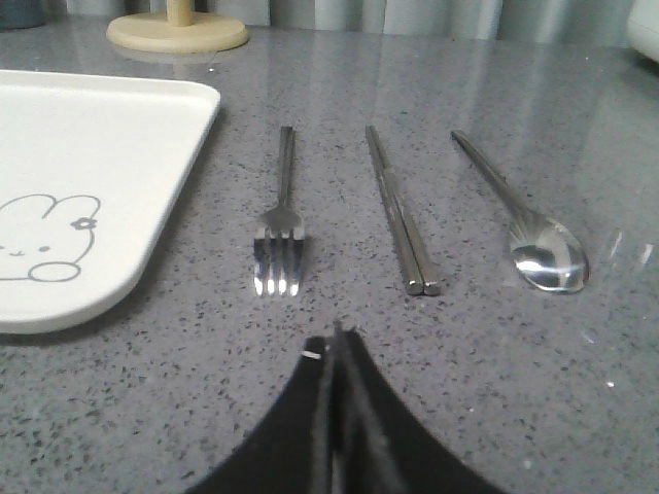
For this image, determine the depth of the fork @ column 280, row 220.
(a) 23.9 centimetres (b) 39.7 centimetres (c) 66.0 centimetres
a
Quick one: depth of the spot at column 501, row 226?
(a) 27.3 centimetres (b) 47.2 centimetres
a
Now find how far the spot at column 79, row 121 is from the fork @ column 280, row 220.
(a) 10.3 centimetres (b) 19.6 centimetres
b
